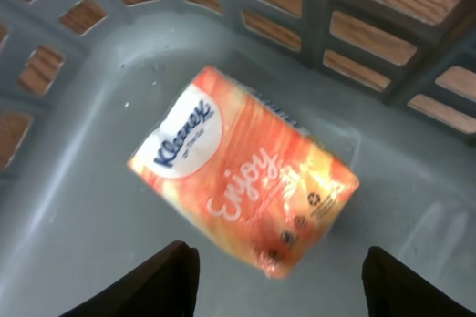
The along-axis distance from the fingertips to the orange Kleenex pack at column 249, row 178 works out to 2.1 centimeters.
